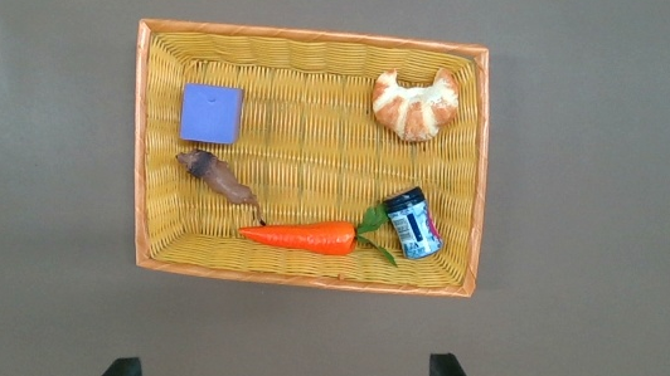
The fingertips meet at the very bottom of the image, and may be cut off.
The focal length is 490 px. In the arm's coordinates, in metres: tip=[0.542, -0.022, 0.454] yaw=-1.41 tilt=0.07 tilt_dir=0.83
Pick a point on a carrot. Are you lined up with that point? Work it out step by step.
Carrot: at (326, 237)
Where the gripper would land: (324, 211)
Offset right in the image ≈ 0.004 m
Offset up in the image ≈ -0.028 m
Image right, in the arm's axes = (cos(yaw), sin(yaw)) = (cos(-1.41), sin(-1.41)) = (0.160, -0.987)
Image up, in the arm's axes = (-sin(yaw), cos(yaw)) = (0.987, 0.160)
Move = offset right × image right + offset up × image up = 0.004 × (0.160, -0.987) + (-0.028) × (0.987, 0.160) = (-0.027, -0.008) m
Target = tip + move = (0.542, -0.022) + (-0.027, -0.008) = (0.515, -0.030) m
Length of the move = √((-0.027)² + (-0.008)²) = 0.028 m
Lined up (within 0.02 m)? 0.028 ≥ 0.02, so no
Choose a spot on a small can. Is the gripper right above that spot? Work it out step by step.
Small can: at (408, 209)
Where the gripper would land: (324, 211)
Offset right in the image ≈ 0.099 m
Offset up in the image ≈ 0.006 m
Image right, in the arm's axes = (cos(yaw), sin(yaw)) = (cos(-1.41), sin(-1.41)) = (0.160, -0.987)
Image up, in the arm's axes = (-sin(yaw), cos(yaw)) = (0.987, 0.160)
Move = offset right × image right + offset up × image up = 0.099 × (0.160, -0.987) + 0.006 × (0.987, 0.160) = (0.022, -0.097) m
Target = tip + move = (0.542, -0.022) + (0.022, -0.097) = (0.564, -0.119) m
Length of the move = √(0.022² + (-0.097)²) = 0.099 m
Lined up (within 0.02 m)? 0.099 ≥ 0.02, so no
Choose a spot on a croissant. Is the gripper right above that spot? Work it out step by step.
Croissant: at (416, 113)
Where the gripper would land: (324, 211)
Offset right in the image ≈ 0.107 m
Offset up in the image ≈ 0.115 m
Image right, in the arm's axes = (cos(yaw), sin(yaw)) = (cos(-1.41), sin(-1.41)) = (0.160, -0.987)
Image up, in the arm's axes = (-sin(yaw), cos(yaw)) = (0.987, 0.160)
Move = offset right × image right + offset up × image up = 0.107 × (0.160, -0.987) + 0.115 × (0.987, 0.160) = (0.131, -0.087) m
Target = tip + move = (0.542, -0.022) + (0.131, -0.087) = (0.673, -0.109) m
Length of the move = √(0.131² + (-0.087)²) = 0.157 m
Lined up (within 0.02 m)? 0.157 ≥ 0.02, so no
